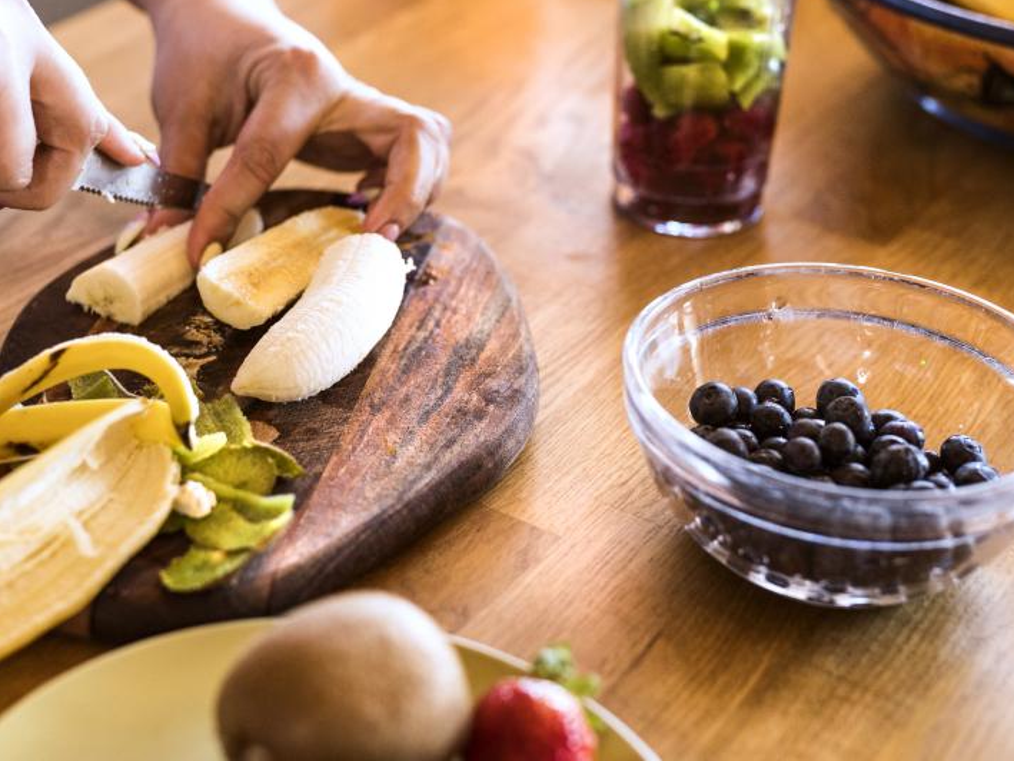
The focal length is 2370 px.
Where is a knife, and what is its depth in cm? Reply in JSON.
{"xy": [139, 183], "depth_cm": 85.3}
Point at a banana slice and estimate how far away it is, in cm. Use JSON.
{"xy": [146, 272], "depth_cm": 82.7}
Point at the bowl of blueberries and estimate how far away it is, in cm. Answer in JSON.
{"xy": [850, 428], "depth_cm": 72.6}
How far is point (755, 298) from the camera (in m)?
0.79
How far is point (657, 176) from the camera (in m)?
0.91
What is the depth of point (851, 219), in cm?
93.3
